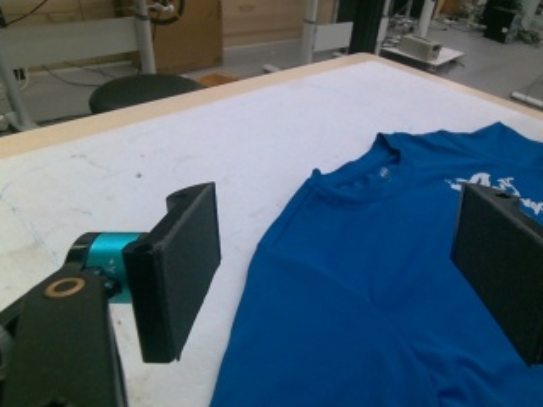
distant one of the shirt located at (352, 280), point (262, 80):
point (262, 80)
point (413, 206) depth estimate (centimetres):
32.3
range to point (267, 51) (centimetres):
281.7
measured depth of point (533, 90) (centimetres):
254.9
